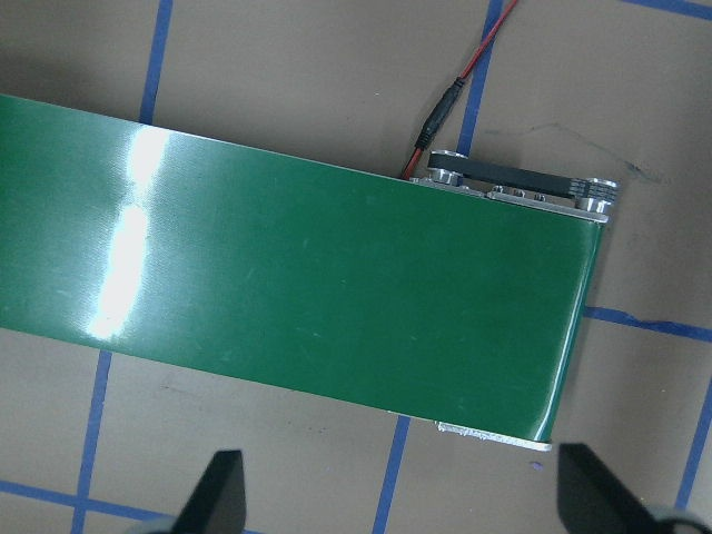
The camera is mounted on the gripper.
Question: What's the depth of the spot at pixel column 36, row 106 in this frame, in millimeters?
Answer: It's roughly 326 mm from the lens.

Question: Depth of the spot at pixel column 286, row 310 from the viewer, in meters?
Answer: I'd say 0.339 m.

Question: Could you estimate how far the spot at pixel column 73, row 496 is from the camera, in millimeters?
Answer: Approximately 419 mm.

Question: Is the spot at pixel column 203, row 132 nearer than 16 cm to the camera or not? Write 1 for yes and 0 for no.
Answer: 0

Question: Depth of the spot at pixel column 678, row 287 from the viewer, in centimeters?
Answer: Approximately 40.0 cm.

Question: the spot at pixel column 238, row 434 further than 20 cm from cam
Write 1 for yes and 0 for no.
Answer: 1

